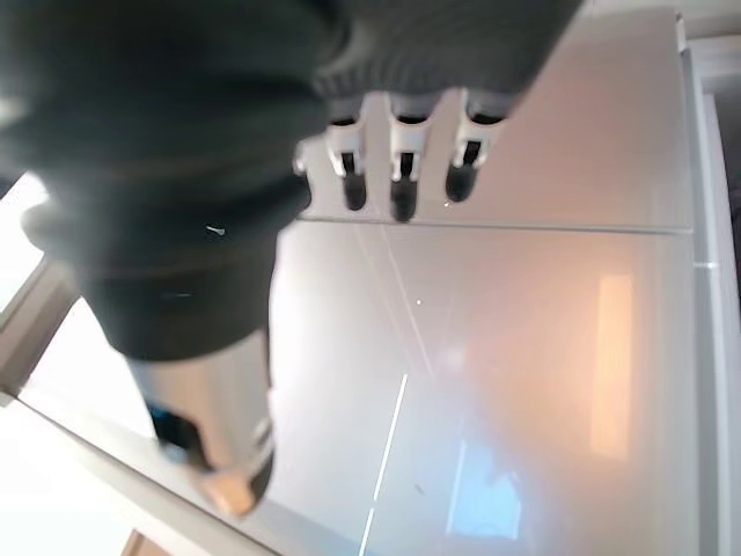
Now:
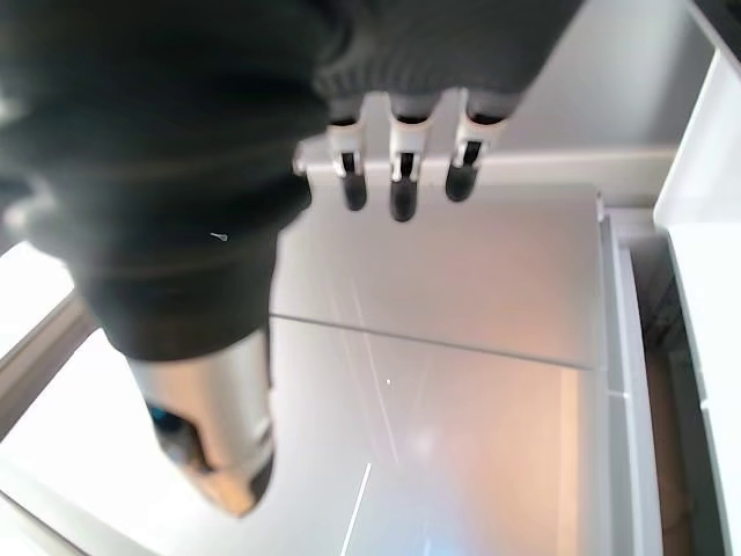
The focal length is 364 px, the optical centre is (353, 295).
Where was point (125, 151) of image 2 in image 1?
on the gripper
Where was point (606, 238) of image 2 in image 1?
[687, 75]
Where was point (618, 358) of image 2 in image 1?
[707, 223]
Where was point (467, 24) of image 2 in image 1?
on the gripper
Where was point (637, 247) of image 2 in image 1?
[725, 89]
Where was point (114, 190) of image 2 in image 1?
on the gripper
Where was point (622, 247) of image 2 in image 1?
[705, 91]
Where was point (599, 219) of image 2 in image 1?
[679, 49]
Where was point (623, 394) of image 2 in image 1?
[708, 265]
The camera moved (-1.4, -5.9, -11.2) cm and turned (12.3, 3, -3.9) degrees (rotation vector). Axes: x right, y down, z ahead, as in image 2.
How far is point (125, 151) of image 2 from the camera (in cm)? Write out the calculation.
In image 1: it moves with the camera, so can't triangulate
Estimated depth ≈ 5.5 cm
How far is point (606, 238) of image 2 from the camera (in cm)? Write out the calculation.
In image 1: (687, 75)
Lens distortion: small
With the camera's turn undone = (687, 75) rotated by (-12.3, -3, 3.9) degrees = (636, 196)
Shift in y = 196 − 238 = -42 px
Pixels from centre = 196 − 295 = -99 px
Depth = (focal length × move down − pixels from centre × move ahead) ÷ shift = (364 × (-5.9) − (-99) × (-11.2)) ÷ (-42) = (-2147.6 − 1108.8) ÷ (-42) = -3256.4 ÷ (-42) = 77.5 cm
